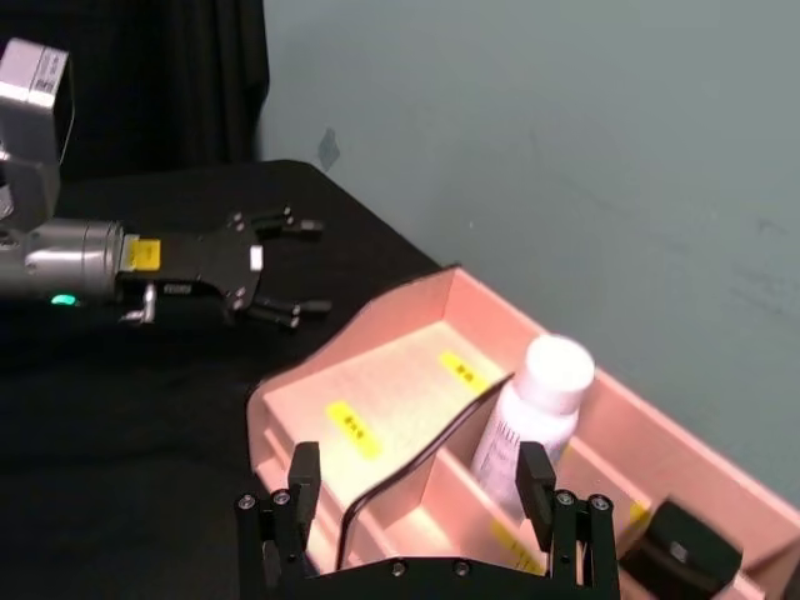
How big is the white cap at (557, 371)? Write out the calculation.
Physical size: about 3.9 cm
Edge pixels: (540, 408), (572, 340)
Size in the image = sqrt((572 - 540)^2 + (408 - 340)^2) = 75 px
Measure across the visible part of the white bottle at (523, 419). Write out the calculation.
Physical size: about 4.0 cm
Edge pixels: (497, 404), (566, 443)
Size in the image = sqrt((566 - 497)^2 + (443 - 404)^2) = 79 px
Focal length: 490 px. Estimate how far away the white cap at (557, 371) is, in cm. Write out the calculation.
Distance from the camera = focal length * physical size / size in the image = 490 * 3.9 / 75 = 25.5 cm
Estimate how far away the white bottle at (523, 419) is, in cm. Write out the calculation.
Distance from the camera = focal length * physical size / size in the image = 490 * 4.0 / 79 = 24.8 cm
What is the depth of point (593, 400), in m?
0.332
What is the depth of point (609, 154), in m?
0.444
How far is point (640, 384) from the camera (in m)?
0.483
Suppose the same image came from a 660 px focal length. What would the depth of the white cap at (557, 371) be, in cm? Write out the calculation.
Distance from the camera = focal length * physical size / size in the image = 660 * 3.9 / 75 = 34.3 cm
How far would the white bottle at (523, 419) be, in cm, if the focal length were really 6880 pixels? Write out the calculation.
Distance from the camera = focal length * physical size / size in the image = 6880 * 4.0 / 79 = 348.4 cm
